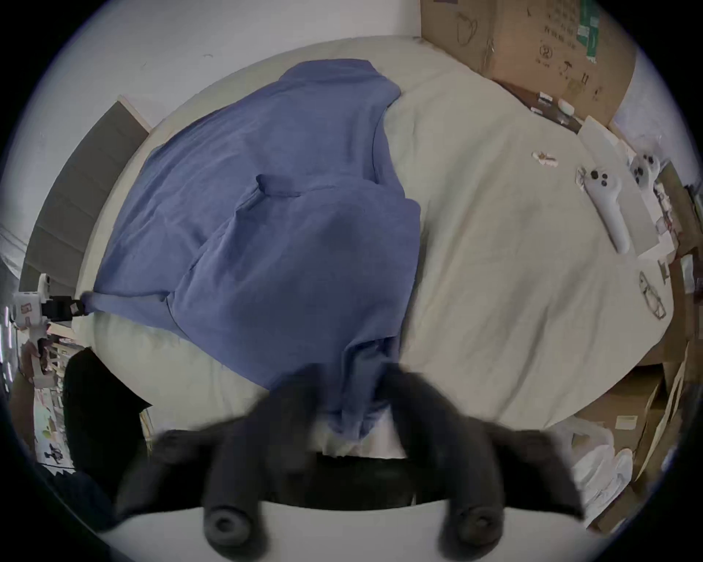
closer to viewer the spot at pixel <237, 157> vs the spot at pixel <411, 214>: The spot at pixel <411, 214>.
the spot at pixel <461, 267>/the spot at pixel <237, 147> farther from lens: The spot at pixel <237, 147>.
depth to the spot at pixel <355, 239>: 13.7cm.
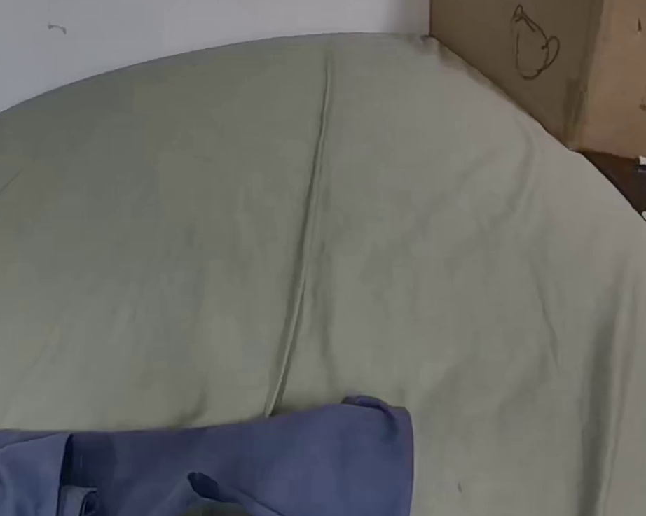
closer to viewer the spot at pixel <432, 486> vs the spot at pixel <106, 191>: The spot at pixel <432, 486>.
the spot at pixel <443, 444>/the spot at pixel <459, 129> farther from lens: The spot at pixel <459, 129>.
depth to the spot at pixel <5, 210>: 43.9cm.
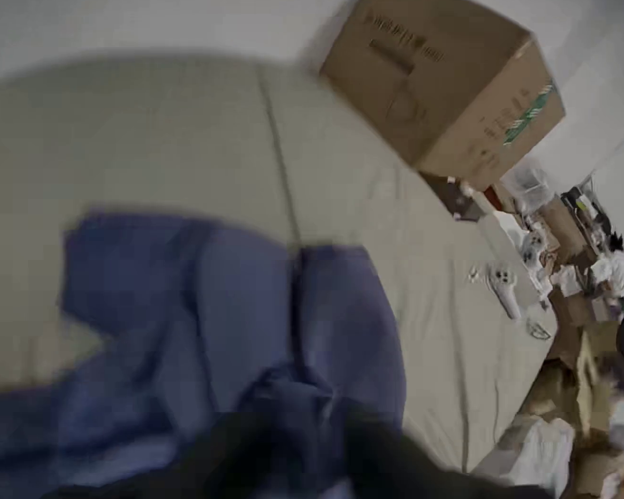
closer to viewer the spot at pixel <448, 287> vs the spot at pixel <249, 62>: The spot at pixel <448, 287>.
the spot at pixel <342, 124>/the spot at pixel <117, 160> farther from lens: The spot at pixel <342, 124>.
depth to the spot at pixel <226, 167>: 31.9cm.
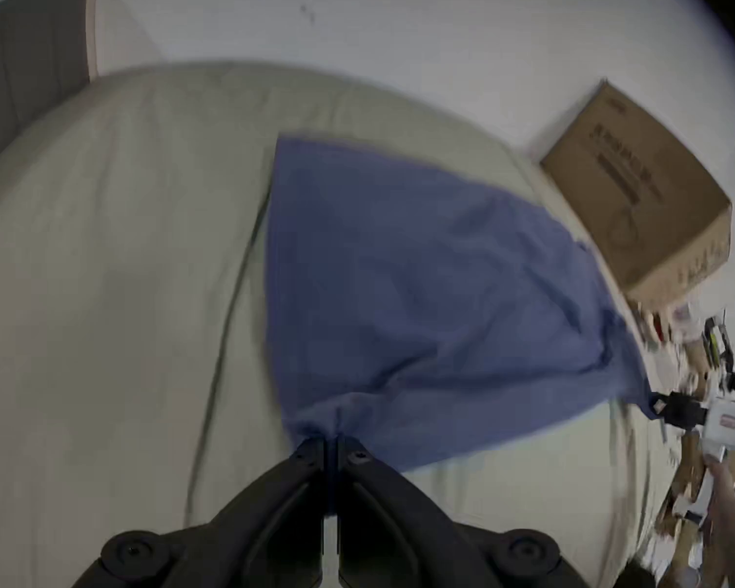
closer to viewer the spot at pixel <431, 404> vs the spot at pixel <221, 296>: The spot at pixel <221, 296>.
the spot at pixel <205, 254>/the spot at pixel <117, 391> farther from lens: The spot at pixel <205, 254>.
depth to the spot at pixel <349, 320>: 19.4cm.
